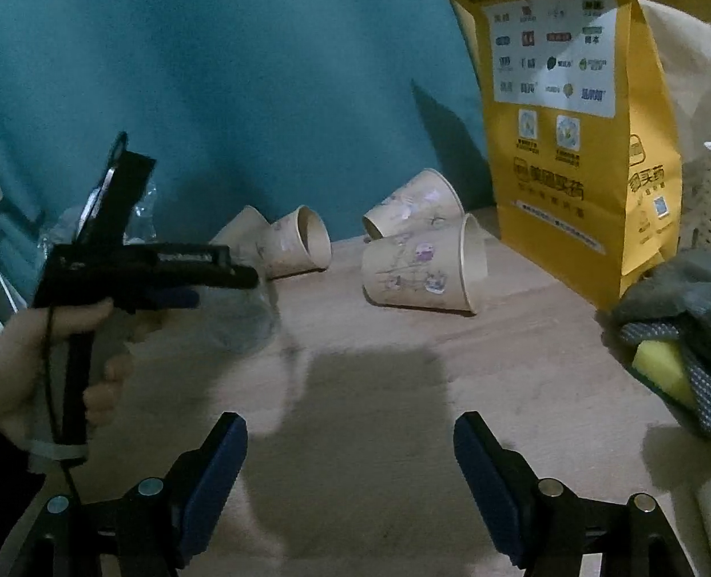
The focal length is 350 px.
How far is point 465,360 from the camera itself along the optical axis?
8.74 inches

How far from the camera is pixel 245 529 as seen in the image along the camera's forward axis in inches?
6.31

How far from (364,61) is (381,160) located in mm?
115

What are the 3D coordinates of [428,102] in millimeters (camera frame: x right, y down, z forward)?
(80, -207, 345)

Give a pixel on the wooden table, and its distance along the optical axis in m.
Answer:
[384, 463], 0.179 m

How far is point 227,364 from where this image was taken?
0.955ft

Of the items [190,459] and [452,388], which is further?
[452,388]

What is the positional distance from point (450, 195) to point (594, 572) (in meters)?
0.317

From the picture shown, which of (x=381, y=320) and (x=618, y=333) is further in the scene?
(x=381, y=320)

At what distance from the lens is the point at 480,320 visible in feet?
0.813

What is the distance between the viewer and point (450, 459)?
168 millimetres

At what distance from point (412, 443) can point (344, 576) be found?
8.5cm

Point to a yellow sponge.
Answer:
(664, 373)

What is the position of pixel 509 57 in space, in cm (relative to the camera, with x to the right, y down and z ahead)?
(11.2, -17.3, 20.1)

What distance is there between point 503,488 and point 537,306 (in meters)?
0.203

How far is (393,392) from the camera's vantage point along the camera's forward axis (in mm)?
219

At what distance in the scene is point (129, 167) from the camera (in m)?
0.194

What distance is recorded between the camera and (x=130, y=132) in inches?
14.17

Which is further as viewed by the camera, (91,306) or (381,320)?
(381,320)

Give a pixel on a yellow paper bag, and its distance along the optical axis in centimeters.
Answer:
(567, 119), 17.4 centimeters
